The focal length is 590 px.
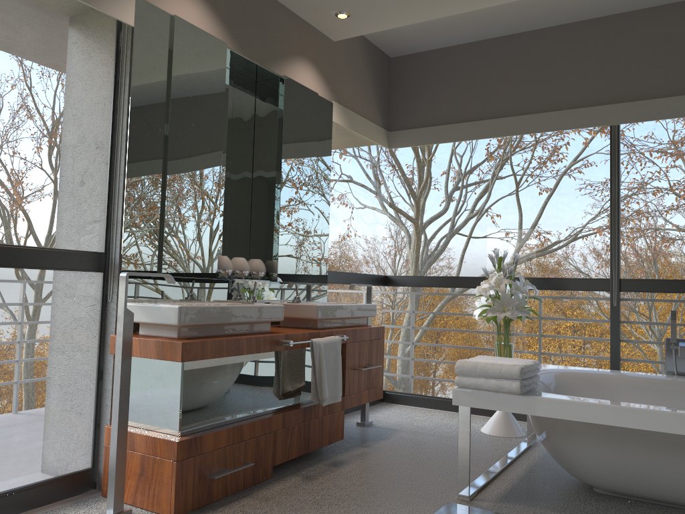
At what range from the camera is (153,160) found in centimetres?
291

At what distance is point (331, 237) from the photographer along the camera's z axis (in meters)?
6.50

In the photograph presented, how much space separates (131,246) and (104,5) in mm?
1098

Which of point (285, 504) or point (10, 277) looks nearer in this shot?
point (285, 504)

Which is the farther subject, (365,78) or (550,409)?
(365,78)

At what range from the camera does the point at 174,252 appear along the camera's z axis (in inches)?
118

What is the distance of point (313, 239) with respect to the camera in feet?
13.4

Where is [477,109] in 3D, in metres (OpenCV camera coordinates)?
(1.09, -1.14, 4.78)

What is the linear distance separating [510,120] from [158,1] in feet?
9.16

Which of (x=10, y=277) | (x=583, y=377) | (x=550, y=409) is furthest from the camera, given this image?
(x=10, y=277)

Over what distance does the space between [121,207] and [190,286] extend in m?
0.57

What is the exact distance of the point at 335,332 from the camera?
11.4 feet

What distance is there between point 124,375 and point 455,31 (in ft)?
12.0

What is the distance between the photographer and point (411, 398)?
493cm

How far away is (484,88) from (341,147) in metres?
5.18

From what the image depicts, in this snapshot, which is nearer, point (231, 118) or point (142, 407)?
point (142, 407)

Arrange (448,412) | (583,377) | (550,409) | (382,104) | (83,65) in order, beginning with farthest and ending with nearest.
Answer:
(83,65)
(382,104)
(448,412)
(583,377)
(550,409)

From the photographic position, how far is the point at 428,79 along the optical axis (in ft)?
16.5

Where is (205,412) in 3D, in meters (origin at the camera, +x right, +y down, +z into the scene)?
(-0.60, 0.71, 2.62)

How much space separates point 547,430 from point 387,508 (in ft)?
2.86

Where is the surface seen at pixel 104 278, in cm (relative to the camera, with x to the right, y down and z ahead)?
(-111, 13, 276)

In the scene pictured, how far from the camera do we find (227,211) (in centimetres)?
369

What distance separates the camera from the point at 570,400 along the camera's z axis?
99.0 inches
